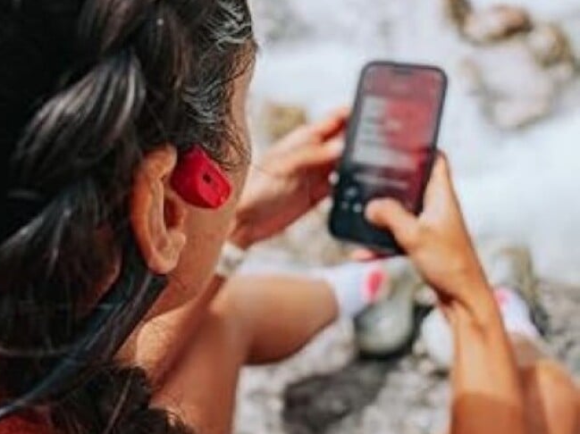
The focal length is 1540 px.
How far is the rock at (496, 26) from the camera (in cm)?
292.6
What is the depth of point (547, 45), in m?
2.871
